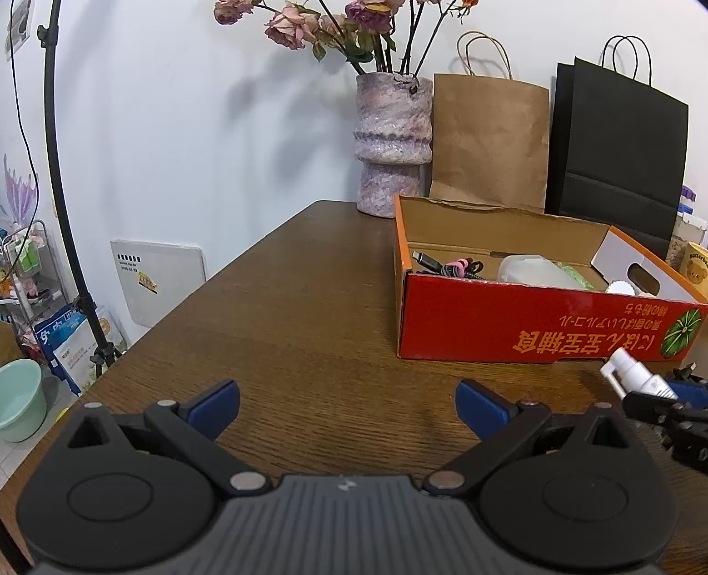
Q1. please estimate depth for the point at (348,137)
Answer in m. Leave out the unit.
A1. 0.635

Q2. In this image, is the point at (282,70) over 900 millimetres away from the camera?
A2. nope

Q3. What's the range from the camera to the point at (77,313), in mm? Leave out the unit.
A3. 1064

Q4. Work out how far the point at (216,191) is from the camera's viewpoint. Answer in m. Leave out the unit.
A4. 0.763

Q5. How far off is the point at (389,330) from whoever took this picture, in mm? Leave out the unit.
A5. 283

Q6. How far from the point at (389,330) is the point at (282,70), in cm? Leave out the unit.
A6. 60.9

